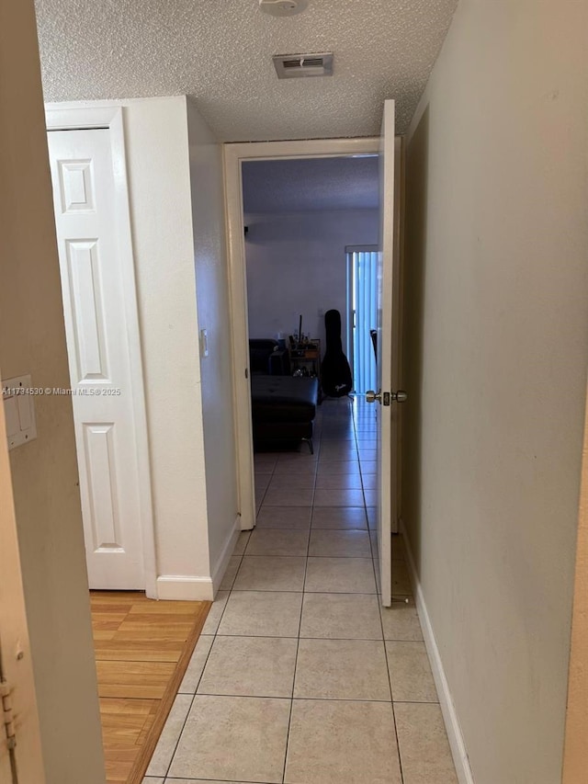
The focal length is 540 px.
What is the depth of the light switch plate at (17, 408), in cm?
94.8
